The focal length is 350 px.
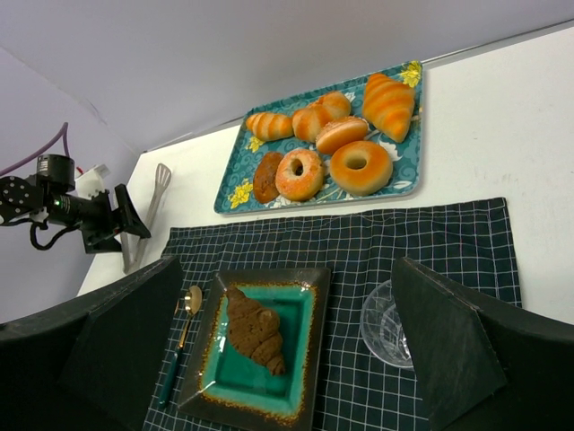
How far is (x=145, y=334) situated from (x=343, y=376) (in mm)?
339

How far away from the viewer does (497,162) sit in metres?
0.441

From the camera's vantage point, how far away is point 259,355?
0.433 metres

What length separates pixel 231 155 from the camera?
0.732m

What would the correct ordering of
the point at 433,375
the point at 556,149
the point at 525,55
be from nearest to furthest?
1. the point at 433,375
2. the point at 556,149
3. the point at 525,55

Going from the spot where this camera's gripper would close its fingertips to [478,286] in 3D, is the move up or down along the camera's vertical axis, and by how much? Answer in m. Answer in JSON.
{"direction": "down", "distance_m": 0.057}

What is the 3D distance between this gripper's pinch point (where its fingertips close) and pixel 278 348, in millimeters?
322

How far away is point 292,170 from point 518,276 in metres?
0.349

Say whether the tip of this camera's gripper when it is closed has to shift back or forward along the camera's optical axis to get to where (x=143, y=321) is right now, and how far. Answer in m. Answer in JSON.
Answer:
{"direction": "back", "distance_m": 0.034}

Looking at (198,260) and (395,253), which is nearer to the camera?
(395,253)

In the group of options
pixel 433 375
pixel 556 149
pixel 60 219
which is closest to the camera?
pixel 433 375

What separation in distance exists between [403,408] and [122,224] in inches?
21.99

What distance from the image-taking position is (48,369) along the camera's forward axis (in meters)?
0.072

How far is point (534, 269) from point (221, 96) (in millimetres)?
659

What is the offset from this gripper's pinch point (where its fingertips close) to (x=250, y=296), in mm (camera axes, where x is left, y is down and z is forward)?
(49, 102, 376)

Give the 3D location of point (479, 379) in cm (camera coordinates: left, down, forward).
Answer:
(-4.2, 3.6, 7.6)

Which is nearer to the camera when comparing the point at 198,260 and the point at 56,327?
the point at 56,327

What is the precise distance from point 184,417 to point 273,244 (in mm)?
278

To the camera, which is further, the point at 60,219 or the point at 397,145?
the point at 60,219

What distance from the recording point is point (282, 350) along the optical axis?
0.462m

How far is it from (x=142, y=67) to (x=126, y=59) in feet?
0.113

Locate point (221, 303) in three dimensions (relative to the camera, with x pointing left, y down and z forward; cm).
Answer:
(9.7, 13.7, 54.5)

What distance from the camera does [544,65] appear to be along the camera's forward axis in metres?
0.475

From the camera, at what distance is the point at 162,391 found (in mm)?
527

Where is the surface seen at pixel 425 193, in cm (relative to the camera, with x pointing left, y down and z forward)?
(-19.0, -2.7, 47.2)

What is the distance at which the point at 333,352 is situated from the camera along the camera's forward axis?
1.378 ft

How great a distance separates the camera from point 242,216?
0.640 meters
